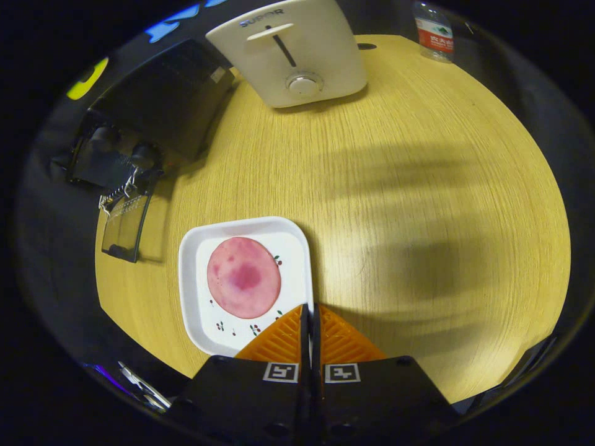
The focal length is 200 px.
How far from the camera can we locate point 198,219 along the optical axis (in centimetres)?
23.0

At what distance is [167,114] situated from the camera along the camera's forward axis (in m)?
0.17

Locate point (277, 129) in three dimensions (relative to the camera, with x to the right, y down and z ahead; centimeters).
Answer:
(-2.6, -12.4, 21.3)

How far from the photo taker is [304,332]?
0.10 meters

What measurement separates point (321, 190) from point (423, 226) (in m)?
0.09

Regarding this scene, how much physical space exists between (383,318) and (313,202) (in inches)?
4.88

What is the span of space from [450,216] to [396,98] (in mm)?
158

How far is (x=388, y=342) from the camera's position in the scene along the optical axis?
122 millimetres

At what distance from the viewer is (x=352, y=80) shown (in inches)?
6.04

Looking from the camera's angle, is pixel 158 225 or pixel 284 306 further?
pixel 158 225

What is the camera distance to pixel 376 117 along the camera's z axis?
16.8 centimetres

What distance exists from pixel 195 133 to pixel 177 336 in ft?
1.08

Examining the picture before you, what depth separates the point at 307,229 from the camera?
0.561ft

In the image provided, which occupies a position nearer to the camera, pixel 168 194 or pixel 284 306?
pixel 284 306

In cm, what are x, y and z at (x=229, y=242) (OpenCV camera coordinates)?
(-6.8, 2.1, 19.2)

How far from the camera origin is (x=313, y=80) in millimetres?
148

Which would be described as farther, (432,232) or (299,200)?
(299,200)
